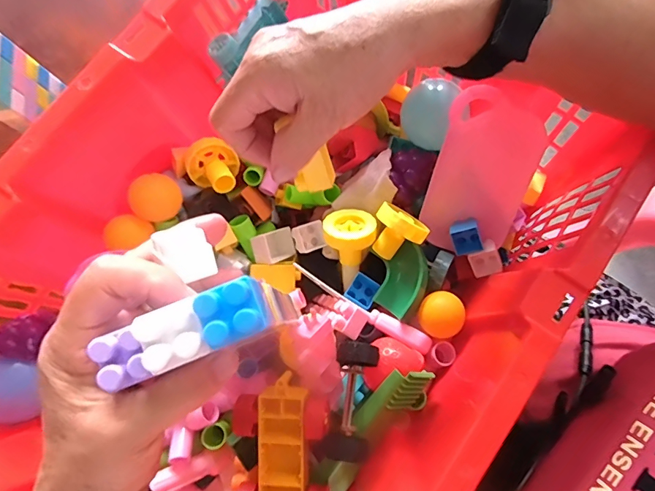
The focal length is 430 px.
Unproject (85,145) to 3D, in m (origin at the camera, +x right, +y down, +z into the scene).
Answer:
(-0.172, -0.072, 0.325)

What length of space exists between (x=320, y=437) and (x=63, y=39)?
1.719 feet

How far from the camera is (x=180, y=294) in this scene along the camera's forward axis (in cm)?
20.0

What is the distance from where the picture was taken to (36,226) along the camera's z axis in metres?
0.320

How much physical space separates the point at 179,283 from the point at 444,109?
0.786ft

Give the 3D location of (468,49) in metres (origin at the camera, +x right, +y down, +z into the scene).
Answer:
(0.074, -0.102, 0.214)

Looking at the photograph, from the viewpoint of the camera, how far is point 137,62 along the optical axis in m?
0.311

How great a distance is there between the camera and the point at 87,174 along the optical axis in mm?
335

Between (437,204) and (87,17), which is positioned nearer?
(437,204)

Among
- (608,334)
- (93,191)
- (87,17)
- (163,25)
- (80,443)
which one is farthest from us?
(87,17)

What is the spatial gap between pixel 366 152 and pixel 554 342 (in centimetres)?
21.5

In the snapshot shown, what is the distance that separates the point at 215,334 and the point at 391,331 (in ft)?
0.643

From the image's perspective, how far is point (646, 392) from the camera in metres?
0.237

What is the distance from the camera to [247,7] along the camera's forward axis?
1.182 feet

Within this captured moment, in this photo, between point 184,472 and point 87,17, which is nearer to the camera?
point 184,472

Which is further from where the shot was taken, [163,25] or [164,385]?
[163,25]

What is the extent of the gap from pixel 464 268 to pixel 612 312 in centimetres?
19.3

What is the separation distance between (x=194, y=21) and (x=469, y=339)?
322 mm

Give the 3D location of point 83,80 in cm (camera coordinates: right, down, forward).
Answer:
(-16.3, -11.2, 30.8)

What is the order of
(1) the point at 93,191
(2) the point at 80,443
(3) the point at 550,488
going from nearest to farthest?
(2) the point at 80,443 → (3) the point at 550,488 → (1) the point at 93,191

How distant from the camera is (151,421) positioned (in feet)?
0.596

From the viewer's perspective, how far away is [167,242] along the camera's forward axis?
0.216m

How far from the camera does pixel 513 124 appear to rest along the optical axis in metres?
0.306
